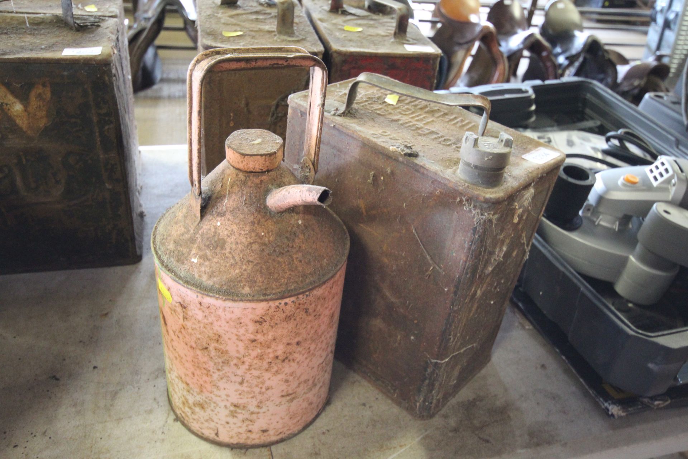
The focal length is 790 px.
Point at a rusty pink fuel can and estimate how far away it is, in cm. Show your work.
Pixel: (250, 275)
Edges: (242, 446), (258, 50)
Size in pixels = sqrt((258 - 242)**2 + (446 - 50)**2) = 396 px
Real size ~ 34.8 cm
Distance from the camera = focal length * real size / size in pixels = 790 * 34.8 / 396 = 69.4 cm
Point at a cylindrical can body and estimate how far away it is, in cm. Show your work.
Pixel: (248, 360)
Edges: (165, 366), (333, 355)
Size in pixels = sqrt((333 - 165)**2 + (366 - 355)**2) = 168 px
Real size ~ 15.6 cm
Distance from the camera = focal length * real size / size in pixels = 790 * 15.6 / 168 = 73.4 cm
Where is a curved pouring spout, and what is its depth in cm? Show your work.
Pixel: (297, 197)
Edges: (266, 200), (331, 193)
Size in pixels = sqrt((331 - 266)**2 + (200 - 193)**2) = 65 px
Real size ~ 5.4 cm
Distance from the camera = focal length * real size / size in pixels = 790 * 5.4 / 65 = 65.6 cm
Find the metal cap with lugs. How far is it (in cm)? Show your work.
Pixel: (484, 159)
Edges: (468, 182), (503, 132)
Size in pixels = sqrt((503 - 468)**2 + (182 - 132)**2) = 61 px
Real size ~ 5.1 cm
Distance from the camera = focal length * real size / size in pixels = 790 * 5.1 / 61 = 66.0 cm
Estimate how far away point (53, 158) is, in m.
0.910
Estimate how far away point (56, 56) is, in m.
0.850
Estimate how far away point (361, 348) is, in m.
0.872
